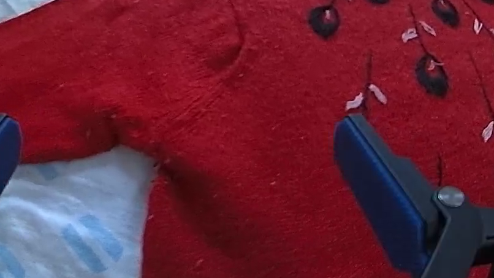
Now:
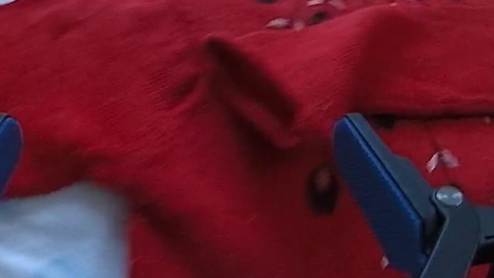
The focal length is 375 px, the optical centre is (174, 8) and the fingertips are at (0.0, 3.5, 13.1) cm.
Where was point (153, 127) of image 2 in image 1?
[187, 95]
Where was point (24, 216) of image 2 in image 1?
[63, 177]
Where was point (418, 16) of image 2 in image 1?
out of view
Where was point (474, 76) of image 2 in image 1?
out of view
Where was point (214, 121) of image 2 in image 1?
[249, 87]
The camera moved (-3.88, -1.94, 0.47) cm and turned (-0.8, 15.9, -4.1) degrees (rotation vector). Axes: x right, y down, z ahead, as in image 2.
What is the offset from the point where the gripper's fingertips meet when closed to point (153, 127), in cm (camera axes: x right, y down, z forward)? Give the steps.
Same point in image 1: (187, 95)
Lens distortion: small
Corrected for the turn = (187, 95) rotated by (0.8, -15.9, 4.1) degrees = (75, 89)
Parallax in x = 75 - 153 = -78 px
Pixels from centre = 75 - 174 = -99 px
Depth = (focal length * move right - pixels from centre * move ahead) / parallax = (375 * (-3.88) - (-99) * 0.47) / (-78) = (-1455 - (-46.53)) / (-78) = -1408.47 / (-78) = 18.1 cm
Right of the camera: about -1.1 cm
Down from the camera: about 6.0 cm
From the fingertips = (right, down, depth) - fingertips = (-1.1, 6.0, 18.1) - (0.0, 3.5, 13.1) = (-1.1, 2.5, 5.0) cm
Between the fingers? no
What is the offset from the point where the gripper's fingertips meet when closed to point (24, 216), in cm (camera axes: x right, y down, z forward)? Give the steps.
Same point in image 1: (63, 177)
Lens distortion: too large to triangulate
Estimated depth: about 14.9 cm
Right of the camera: about -7.2 cm
Down from the camera: about 9.9 cm
From the fingertips = (right, down, depth) - fingertips = (-7.2, 9.9, 14.9) - (0.0, 3.5, 13.1) = (-7.2, 6.4, 1.8) cm
Between the fingers? no
